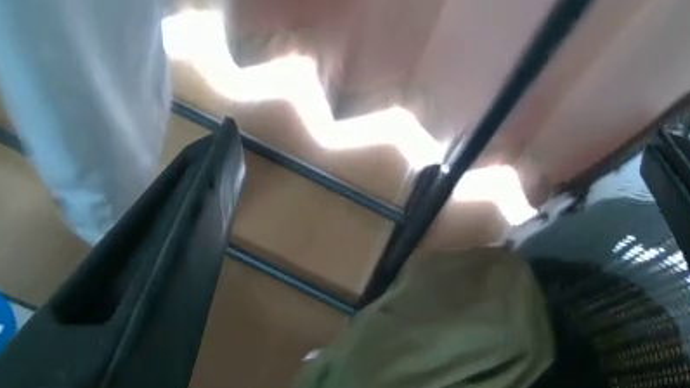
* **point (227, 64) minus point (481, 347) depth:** 541 mm
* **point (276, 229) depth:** 806 mm
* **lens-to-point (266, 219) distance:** 809 mm
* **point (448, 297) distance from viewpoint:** 355 mm
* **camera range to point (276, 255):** 794 mm
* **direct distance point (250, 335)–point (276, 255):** 110 mm
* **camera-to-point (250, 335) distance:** 751 mm
